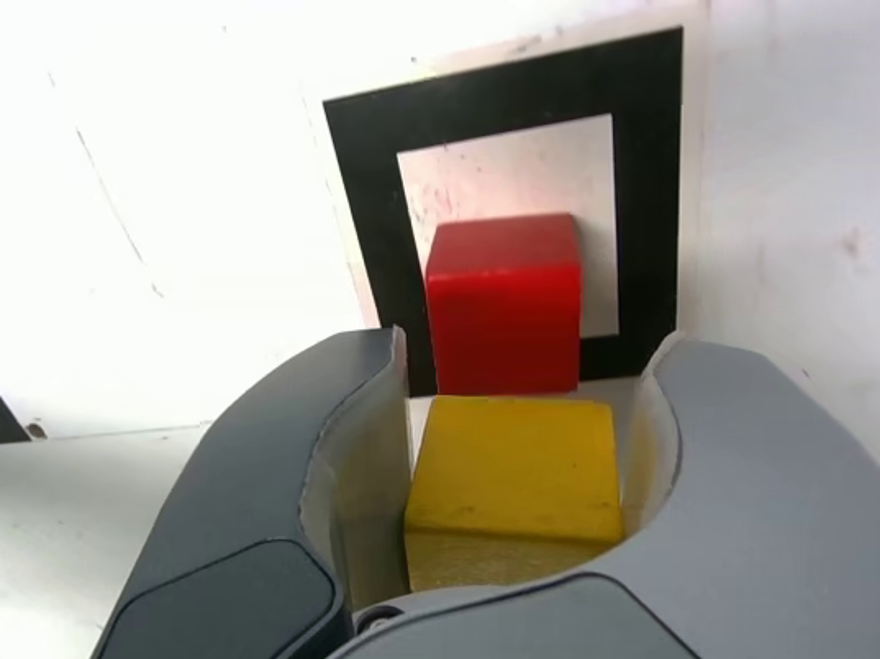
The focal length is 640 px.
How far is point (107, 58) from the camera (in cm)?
18.4
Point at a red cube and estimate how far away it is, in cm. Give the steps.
Location: (502, 277)
Opposite edges: (428, 308), (581, 302)
Size in the image = sqrt((581 - 428)^2 + (308 - 302)^2) = 153 px
True size: about 4.0 cm
Depth = focal length * true size / size in the image = 640 * 4.0 / 153 = 16.7 cm
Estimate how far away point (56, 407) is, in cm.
26.7
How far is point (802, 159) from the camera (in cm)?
17.6
